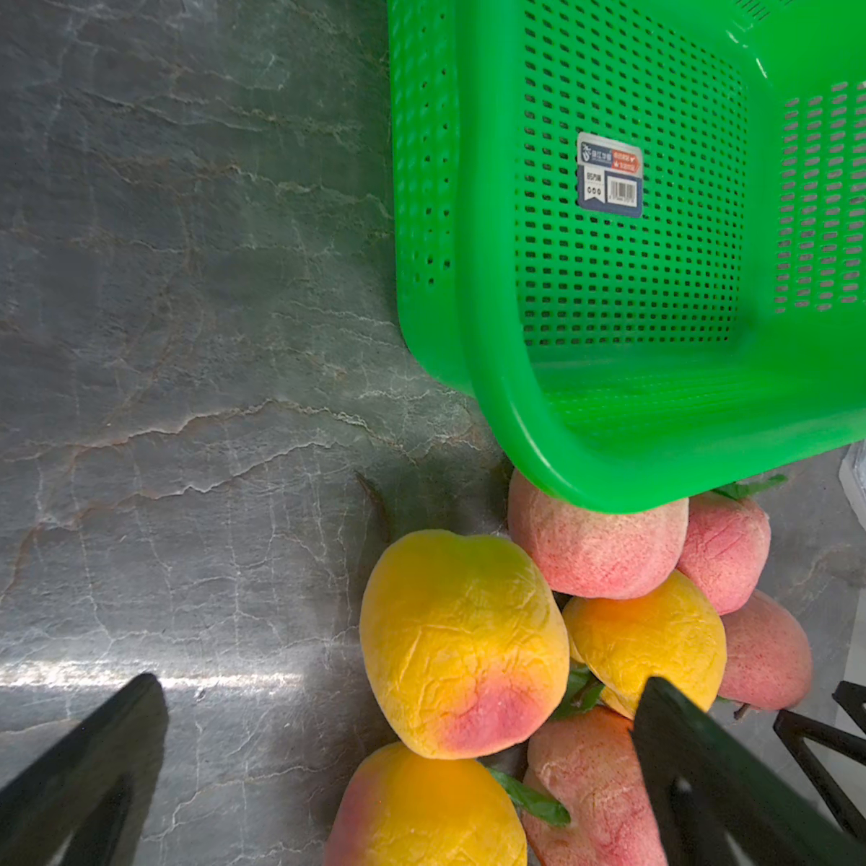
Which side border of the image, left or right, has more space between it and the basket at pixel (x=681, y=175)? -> left
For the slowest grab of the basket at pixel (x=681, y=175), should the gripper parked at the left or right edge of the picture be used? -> left
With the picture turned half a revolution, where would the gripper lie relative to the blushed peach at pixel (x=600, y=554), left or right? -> right
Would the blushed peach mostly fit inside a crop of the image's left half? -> no
